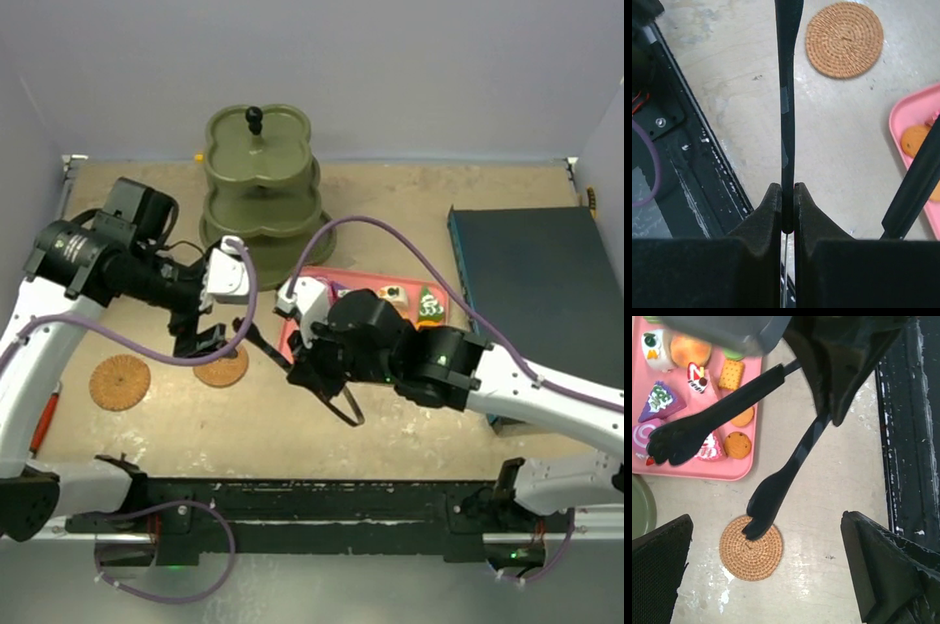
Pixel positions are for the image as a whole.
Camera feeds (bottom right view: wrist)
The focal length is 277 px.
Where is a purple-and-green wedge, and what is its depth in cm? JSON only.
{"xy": [659, 399], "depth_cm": 41.2}
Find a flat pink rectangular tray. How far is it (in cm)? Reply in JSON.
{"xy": [702, 473], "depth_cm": 43.7}
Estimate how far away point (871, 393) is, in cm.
42.5
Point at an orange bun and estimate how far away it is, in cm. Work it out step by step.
Pixel: (689, 351)
Edges: (670, 348), (709, 357)
Apparent size = √((709 − 670)² + (357 − 348)²) = 40 px
True size ≈ 6.0 cm
Distance = focal length × true size / apparent size = 277 × 6.0 / 40 = 41.5 cm
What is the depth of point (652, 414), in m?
0.415
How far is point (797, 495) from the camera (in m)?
0.425
